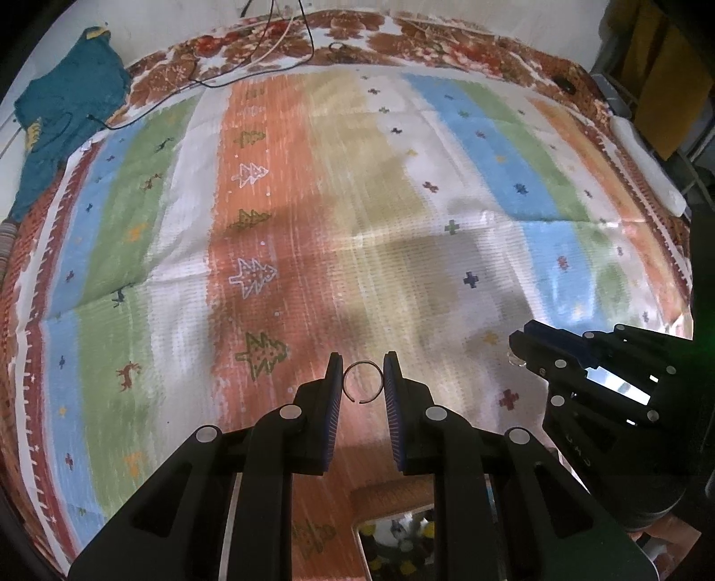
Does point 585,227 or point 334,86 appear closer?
point 585,227

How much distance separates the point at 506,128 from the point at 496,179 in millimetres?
173

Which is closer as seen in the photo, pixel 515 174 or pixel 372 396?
pixel 372 396

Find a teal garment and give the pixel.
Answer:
(67,103)

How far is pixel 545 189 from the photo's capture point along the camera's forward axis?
0.314 metres

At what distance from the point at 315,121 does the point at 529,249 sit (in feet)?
1.015

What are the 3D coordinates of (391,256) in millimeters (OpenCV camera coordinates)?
(26, -34, 243)

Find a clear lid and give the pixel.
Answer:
(393, 528)

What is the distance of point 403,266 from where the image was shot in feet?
0.790

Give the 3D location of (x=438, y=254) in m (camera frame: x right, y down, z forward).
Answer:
(0.070, -0.037, 0.247)

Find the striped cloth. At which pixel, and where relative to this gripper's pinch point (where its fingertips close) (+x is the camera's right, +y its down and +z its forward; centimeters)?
(313,201), offset (-4.8, -12.7, 12.8)

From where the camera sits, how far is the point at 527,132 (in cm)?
37.9

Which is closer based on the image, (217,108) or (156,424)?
(156,424)

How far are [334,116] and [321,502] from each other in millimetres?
429

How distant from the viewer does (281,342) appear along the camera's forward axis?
0.206m

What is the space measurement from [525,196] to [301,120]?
31.4 centimetres

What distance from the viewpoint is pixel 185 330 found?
196 mm

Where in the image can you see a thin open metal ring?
[363, 382]

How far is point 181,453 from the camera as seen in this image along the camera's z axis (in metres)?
0.051

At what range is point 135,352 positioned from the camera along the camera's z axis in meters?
0.180

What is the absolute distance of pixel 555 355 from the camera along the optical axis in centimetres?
12.2
